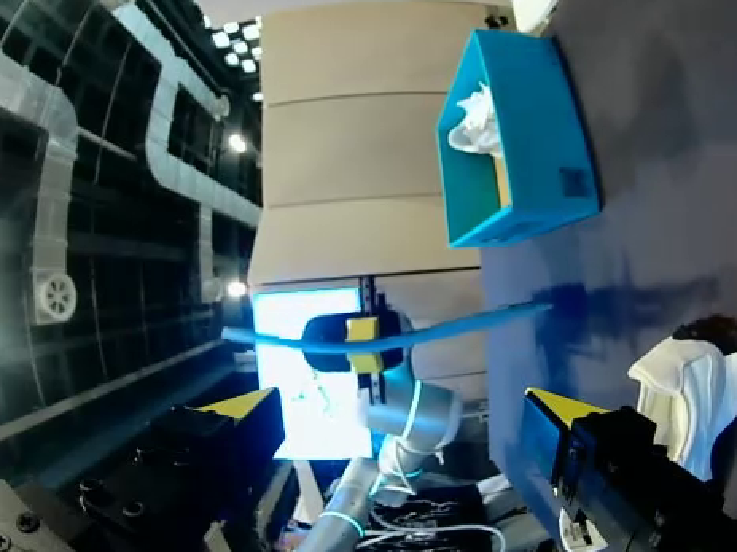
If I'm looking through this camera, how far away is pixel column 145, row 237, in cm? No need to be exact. It's roughly 405 cm from the lens.
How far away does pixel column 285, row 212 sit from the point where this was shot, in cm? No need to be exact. It's 233 cm away.
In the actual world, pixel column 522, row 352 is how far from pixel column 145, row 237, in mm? Close to 4971 mm.
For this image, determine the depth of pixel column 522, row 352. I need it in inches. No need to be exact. Looks like 27 in.
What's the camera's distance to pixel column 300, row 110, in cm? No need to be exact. It's roughly 228 cm from the lens.
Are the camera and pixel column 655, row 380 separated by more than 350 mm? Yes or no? No.
